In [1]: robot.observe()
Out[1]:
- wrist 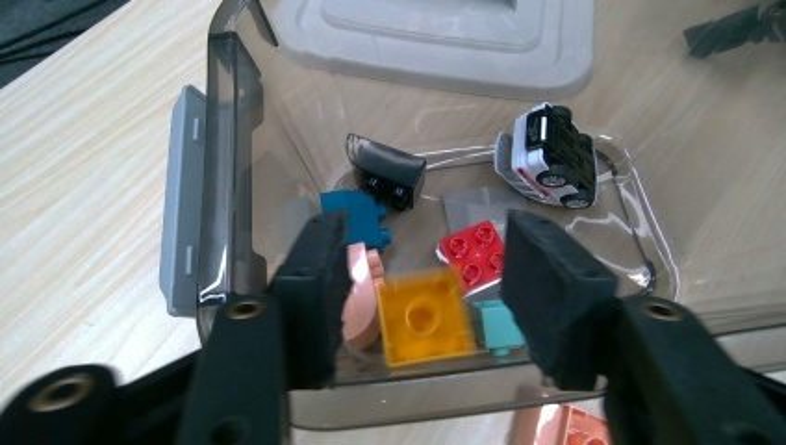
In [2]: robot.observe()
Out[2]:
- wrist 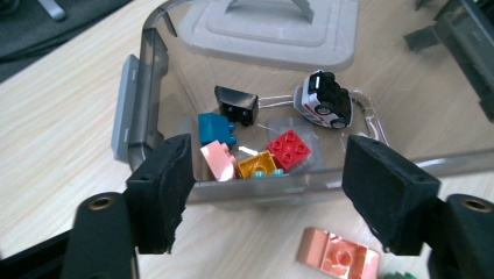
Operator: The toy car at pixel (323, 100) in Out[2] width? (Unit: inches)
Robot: 2.5 inches
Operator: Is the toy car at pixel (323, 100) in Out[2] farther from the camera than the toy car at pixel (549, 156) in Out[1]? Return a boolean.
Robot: True
